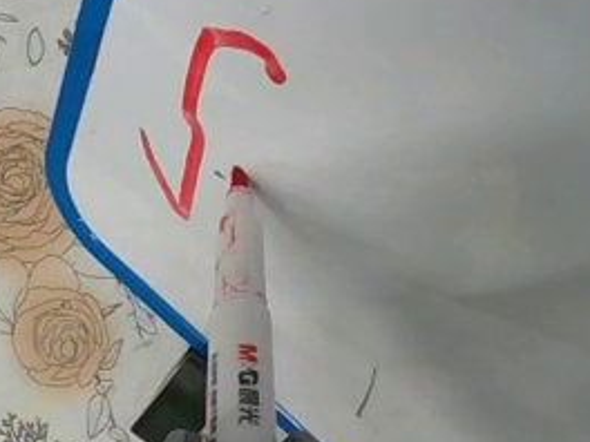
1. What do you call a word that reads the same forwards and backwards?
A palindrome
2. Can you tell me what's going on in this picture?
A white marker with a red tip is held over a blue-edged whiteboard with a red line drawn on it, resting on a flowery surface.
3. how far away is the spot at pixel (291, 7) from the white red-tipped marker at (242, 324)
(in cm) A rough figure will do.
5 centimeters
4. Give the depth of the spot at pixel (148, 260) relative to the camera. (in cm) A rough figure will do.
22 centimeters
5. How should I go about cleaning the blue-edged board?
Wipe it gently with a soft, dry cloth or eraser, and avoid anything abrasive.
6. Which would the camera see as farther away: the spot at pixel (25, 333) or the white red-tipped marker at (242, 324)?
the spot at pixel (25, 333)
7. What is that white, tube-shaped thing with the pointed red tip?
A marker pen
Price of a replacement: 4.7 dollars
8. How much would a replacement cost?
4.7 dollars
